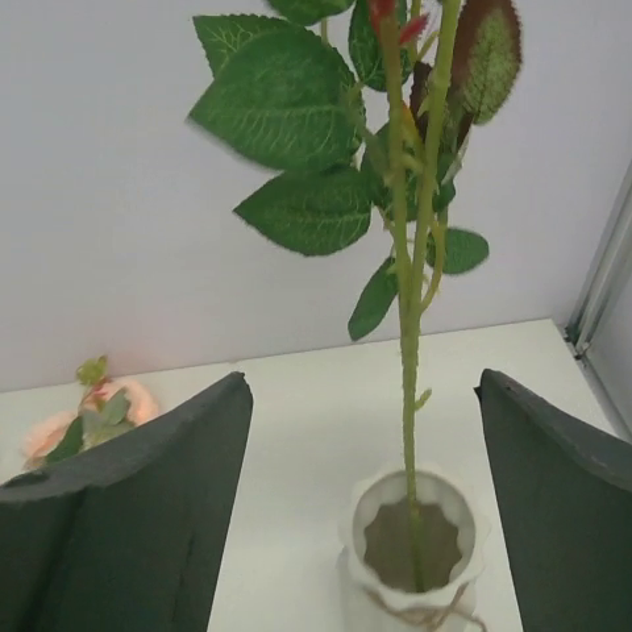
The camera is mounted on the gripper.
1. The vase located at (382, 602), left or right of the fingertips, and how much? Report lengths in centimetres.
0.7 cm right
